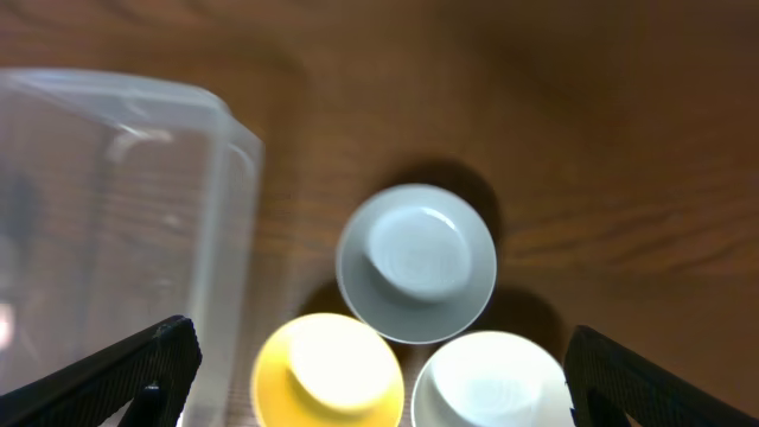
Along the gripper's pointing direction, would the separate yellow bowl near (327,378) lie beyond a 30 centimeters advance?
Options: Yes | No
No
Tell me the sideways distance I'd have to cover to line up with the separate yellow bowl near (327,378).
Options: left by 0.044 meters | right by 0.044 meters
left by 0.044 meters
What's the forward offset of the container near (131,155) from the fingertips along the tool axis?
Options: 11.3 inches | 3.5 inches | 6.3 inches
11.3 inches
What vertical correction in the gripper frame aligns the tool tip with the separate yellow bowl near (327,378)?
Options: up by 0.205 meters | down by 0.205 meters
down by 0.205 meters
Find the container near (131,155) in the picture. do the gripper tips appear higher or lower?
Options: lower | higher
lower
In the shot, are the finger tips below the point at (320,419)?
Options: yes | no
no
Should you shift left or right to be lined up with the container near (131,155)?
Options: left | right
left
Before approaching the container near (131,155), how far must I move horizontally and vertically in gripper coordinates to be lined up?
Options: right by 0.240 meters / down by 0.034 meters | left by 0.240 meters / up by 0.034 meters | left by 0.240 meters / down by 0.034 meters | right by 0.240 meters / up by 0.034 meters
left by 0.240 meters / down by 0.034 meters
